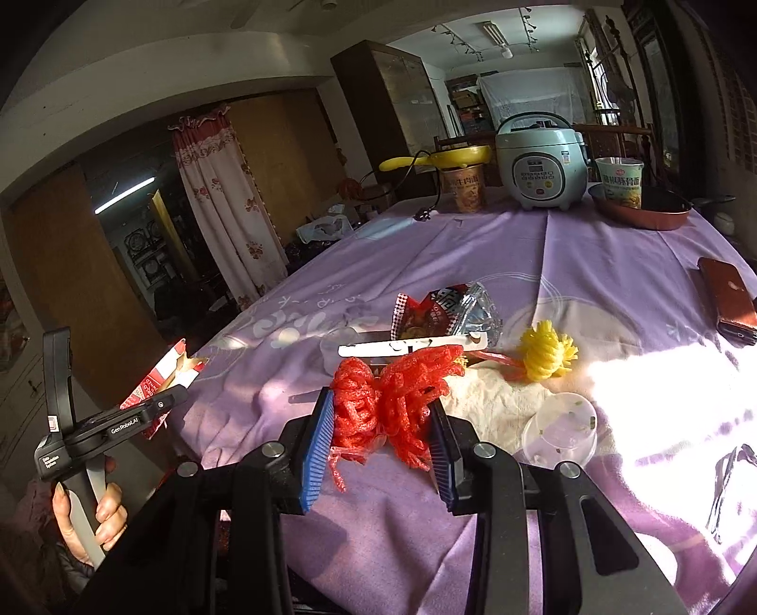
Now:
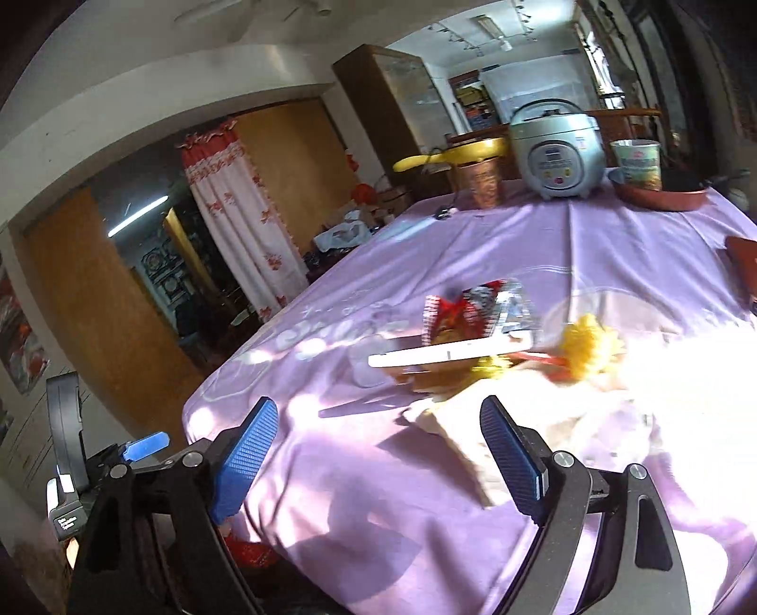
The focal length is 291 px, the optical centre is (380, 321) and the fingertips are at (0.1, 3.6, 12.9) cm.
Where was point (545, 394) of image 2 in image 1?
[499, 392]
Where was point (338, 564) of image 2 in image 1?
[299, 538]
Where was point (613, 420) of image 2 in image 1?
[562, 420]
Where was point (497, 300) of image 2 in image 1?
[462, 302]
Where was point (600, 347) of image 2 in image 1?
[554, 352]
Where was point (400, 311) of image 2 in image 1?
[372, 306]
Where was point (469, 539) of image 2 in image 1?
[419, 518]
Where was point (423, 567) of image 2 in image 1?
[378, 543]
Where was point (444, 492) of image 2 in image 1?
[399, 475]
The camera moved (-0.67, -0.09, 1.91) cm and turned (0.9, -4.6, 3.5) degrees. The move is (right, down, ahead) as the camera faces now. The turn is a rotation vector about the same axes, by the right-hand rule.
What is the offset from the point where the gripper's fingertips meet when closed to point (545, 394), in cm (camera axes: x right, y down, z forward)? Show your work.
Match in image 1: (499, 392)
Lens distortion: too large to triangulate
Depth by eye ≈ 17.8 cm
Right of the camera ≈ 11.7 cm
Down from the camera ≈ 5.1 cm
From the fingertips = (right, down, depth) - fingertips = (11.7, 5.1, 17.8) - (0.1, 3.6, 12.9) = (11.6, 1.5, 4.9) cm
Would closing now pinch that exact spot? no
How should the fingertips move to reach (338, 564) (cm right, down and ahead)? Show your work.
Match in image 1: (299, 538)
Lens distortion: too large to triangulate
Depth by eye ≈ 13.6 cm
Right of the camera ≈ -2.7 cm
Down from the camera ≈ 15.5 cm
From the fingertips = (right, down, depth) - fingertips = (-2.7, 15.5, 13.6) - (0.1, 3.6, 12.9) = (-2.8, 11.9, 0.7) cm
Would closing now pinch that exact spot? no
